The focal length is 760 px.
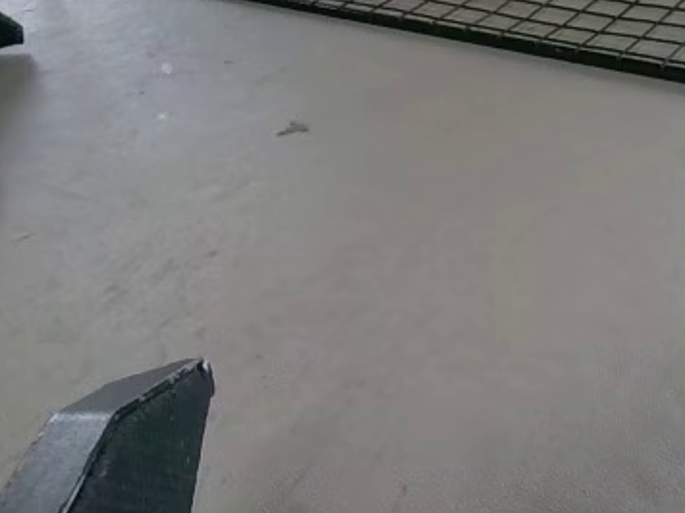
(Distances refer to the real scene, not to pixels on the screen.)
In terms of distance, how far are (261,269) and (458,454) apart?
0.223 ft

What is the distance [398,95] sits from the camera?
0.718 ft

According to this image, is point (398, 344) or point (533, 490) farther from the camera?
point (398, 344)

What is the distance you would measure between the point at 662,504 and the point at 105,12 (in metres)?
0.274

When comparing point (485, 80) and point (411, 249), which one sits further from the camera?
point (485, 80)

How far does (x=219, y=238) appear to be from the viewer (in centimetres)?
18.5

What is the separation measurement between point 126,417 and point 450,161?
0.423 feet

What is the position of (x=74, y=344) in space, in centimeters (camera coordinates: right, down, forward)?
(-5.7, 1.9, 16.5)

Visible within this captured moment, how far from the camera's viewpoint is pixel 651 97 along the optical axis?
0.198m

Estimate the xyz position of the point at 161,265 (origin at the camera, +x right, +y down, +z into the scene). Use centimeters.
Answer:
(-4.2, 0.2, 18.1)

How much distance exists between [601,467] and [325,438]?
0.048 metres

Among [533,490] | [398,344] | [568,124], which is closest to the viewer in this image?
[533,490]

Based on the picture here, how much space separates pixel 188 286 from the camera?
0.569ft

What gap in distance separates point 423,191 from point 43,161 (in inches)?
4.52

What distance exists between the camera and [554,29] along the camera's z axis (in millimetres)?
230

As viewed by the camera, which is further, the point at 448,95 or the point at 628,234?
the point at 448,95

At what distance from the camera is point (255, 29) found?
0.270 meters

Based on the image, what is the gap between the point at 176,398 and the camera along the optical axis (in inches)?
3.60

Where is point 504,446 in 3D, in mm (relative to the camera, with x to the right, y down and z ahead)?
(27, 32, 125)

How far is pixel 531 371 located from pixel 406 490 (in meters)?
0.033

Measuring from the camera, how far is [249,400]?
0.144 metres

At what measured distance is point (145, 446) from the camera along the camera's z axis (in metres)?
0.080

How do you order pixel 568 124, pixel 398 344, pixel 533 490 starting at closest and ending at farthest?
pixel 533 490
pixel 398 344
pixel 568 124
